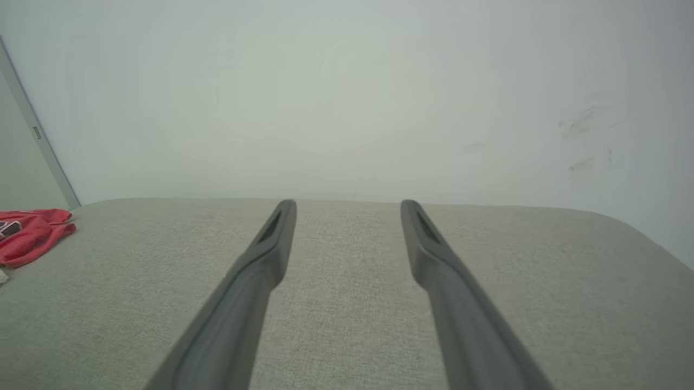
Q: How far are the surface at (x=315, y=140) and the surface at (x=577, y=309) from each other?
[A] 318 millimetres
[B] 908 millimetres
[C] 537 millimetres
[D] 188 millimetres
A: C
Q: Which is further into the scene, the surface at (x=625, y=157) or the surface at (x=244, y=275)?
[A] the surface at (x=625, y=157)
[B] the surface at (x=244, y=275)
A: A
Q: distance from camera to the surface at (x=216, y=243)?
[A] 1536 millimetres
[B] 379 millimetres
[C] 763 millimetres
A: B
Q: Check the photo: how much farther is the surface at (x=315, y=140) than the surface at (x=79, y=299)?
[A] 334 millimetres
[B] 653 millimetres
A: A
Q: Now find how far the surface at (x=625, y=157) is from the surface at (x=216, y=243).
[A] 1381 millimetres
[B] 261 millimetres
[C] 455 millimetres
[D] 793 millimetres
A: D
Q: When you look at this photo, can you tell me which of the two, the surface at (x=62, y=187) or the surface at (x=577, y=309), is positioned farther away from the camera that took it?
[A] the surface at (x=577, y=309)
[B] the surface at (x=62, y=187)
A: B
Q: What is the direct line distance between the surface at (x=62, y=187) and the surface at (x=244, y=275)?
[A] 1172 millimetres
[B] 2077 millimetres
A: A
